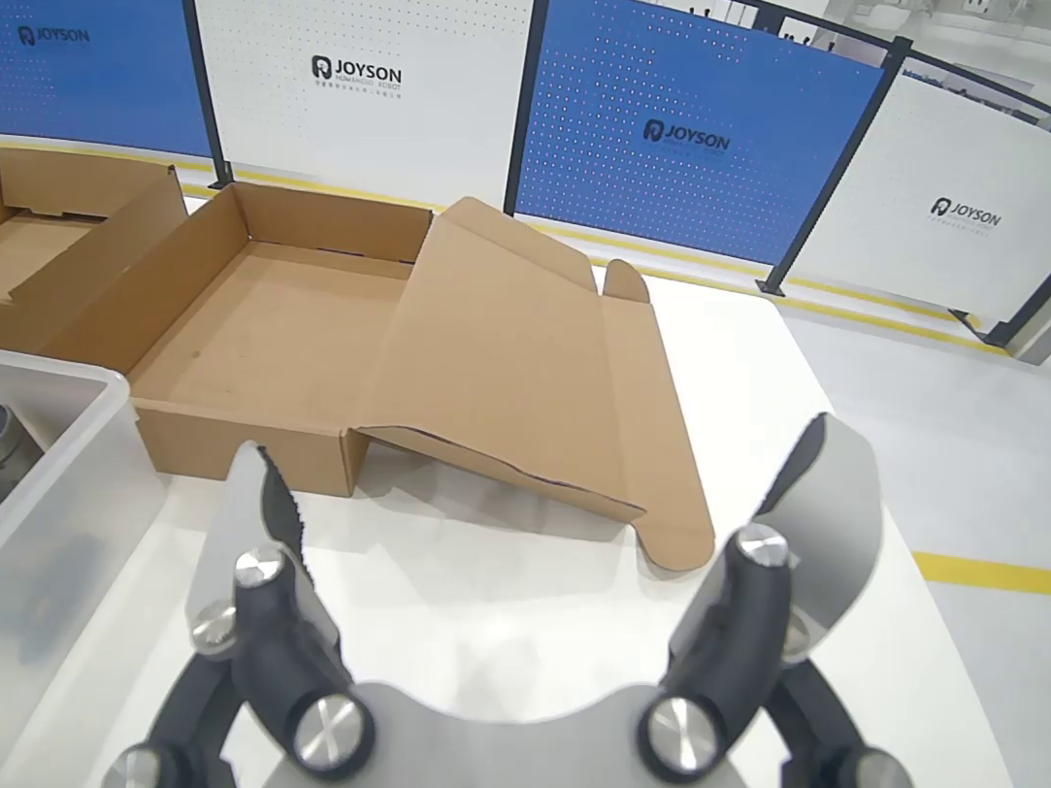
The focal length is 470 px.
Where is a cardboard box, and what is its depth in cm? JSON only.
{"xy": [280, 321], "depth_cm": 42.6}
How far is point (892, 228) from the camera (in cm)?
216.6
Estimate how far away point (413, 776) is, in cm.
5.5
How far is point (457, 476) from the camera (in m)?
0.34
